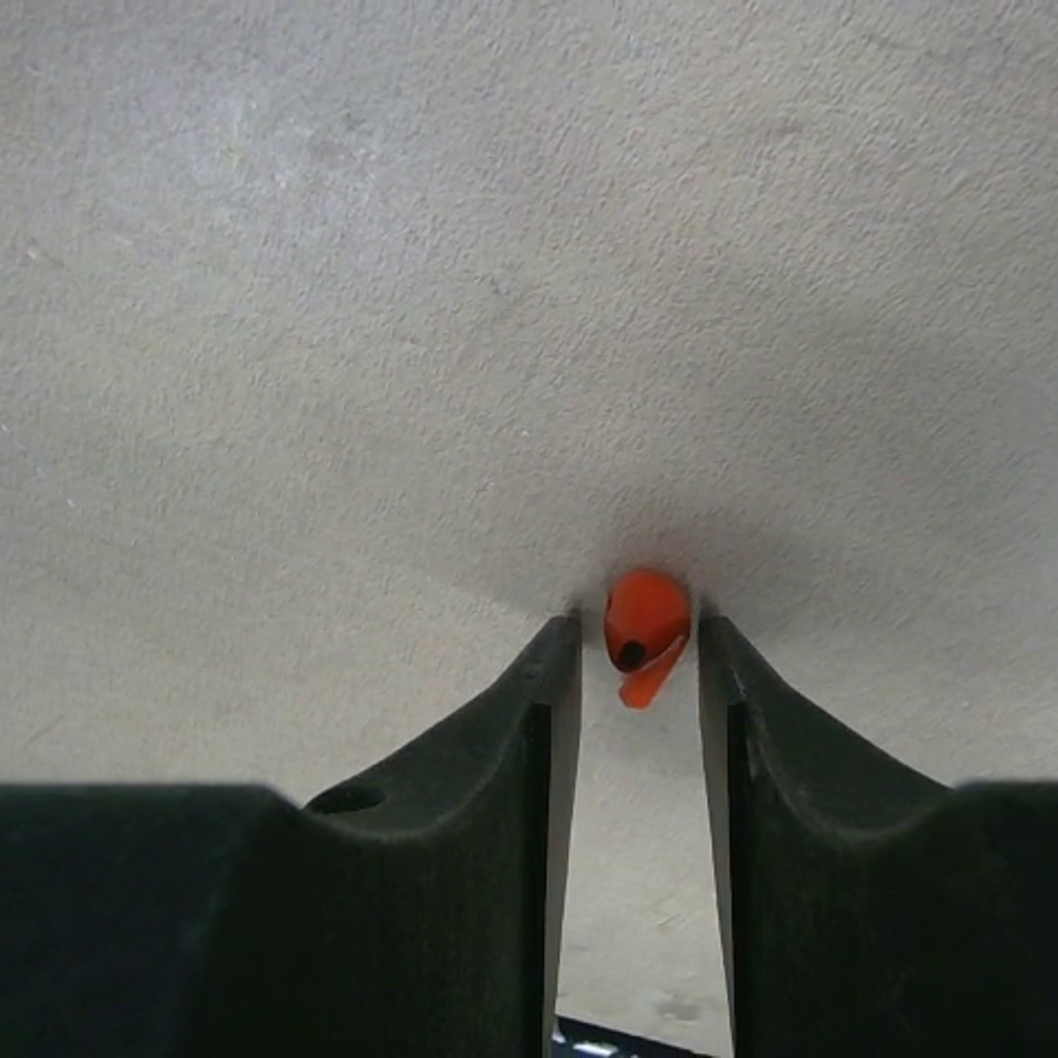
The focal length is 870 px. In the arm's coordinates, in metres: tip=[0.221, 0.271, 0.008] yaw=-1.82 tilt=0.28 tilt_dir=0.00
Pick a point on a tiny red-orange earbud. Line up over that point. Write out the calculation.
Tiny red-orange earbud: at (649, 607)
Spot straight below the gripper: (640, 632)
Gap right in the image ≈ 0.001 m
Gap up in the image ≈ 0.011 m
Image right, in the arm's axes = (cos(yaw), sin(yaw)) = (cos(-1.82), sin(-1.82)) = (-0.247, -0.969)
Image up, in the arm's axes = (-sin(yaw), cos(yaw)) = (0.969, -0.247)
Move = gap right * image right + gap up * image up = 0.001 * (-0.247, -0.969) + 0.011 * (0.969, -0.247) = (0.010, -0.004) m
Target = tip + move = (0.221, 0.271) + (0.010, -0.004) = (0.231, 0.267) m
Length of the move = sqrt(0.010^2 + (-0.004)^2) = 0.011 m
Already lined up (within 0.02 m)? 0.011 < 0.02, so yes
